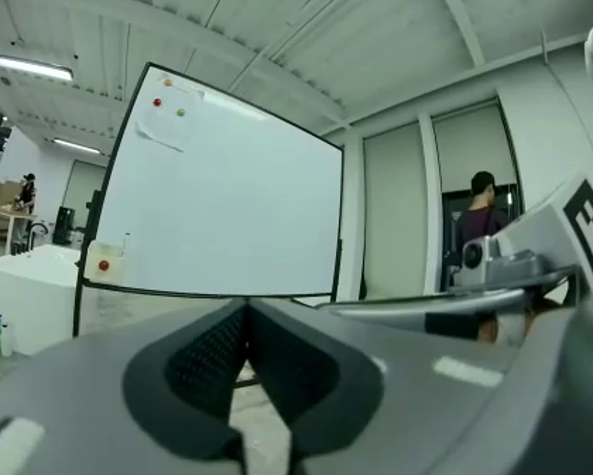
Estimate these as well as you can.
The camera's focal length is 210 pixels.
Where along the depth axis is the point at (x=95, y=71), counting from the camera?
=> The depth is 1.31 m.
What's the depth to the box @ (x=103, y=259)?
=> It's roughly 0.44 m from the lens.
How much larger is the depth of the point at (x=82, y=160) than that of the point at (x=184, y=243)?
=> Estimated 2.36 m.
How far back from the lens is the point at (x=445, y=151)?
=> Around 1.85 m.
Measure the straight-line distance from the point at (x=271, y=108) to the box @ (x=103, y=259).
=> 2.50 m
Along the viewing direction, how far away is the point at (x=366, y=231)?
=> It's roughly 2.41 m from the lens.
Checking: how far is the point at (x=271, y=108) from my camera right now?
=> It's about 2.29 m away.
